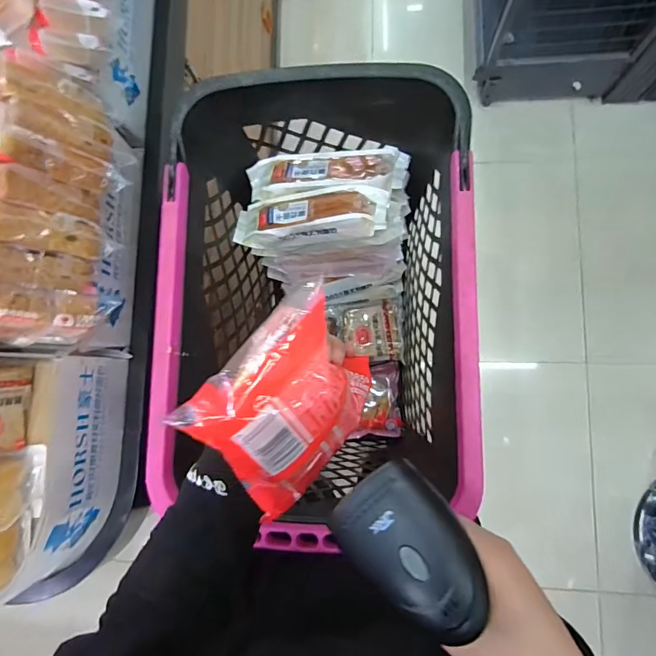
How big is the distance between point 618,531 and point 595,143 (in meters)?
1.124

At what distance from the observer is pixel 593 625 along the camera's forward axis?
113.2 centimetres

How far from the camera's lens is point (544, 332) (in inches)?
50.38

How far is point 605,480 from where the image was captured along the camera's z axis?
1.286 m

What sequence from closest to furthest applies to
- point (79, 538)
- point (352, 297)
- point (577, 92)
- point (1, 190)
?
1. point (1, 190)
2. point (79, 538)
3. point (352, 297)
4. point (577, 92)

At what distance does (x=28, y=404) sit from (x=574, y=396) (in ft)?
4.228

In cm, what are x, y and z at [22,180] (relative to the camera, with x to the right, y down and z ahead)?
(-28.2, -13.6, 39.5)

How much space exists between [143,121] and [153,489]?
504mm

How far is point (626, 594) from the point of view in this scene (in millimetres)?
1129

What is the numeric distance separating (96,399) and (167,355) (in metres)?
0.106

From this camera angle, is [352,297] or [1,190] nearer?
[1,190]

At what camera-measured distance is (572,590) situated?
1157mm

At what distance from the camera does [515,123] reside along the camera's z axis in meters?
1.299

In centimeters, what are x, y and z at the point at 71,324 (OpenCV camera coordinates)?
(-25.6, -0.4, 42.8)

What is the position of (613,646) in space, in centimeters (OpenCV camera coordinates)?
(74.9, 83.4, 112.1)

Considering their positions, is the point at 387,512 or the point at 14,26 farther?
the point at 14,26

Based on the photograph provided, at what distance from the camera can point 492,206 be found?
1.323 meters

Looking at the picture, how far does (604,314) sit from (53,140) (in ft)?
4.485

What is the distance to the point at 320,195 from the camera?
0.665 metres

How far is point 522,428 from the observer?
4.212 feet

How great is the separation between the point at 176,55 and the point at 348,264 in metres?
0.440

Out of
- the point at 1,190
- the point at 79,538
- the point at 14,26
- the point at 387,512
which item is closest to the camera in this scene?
the point at 387,512
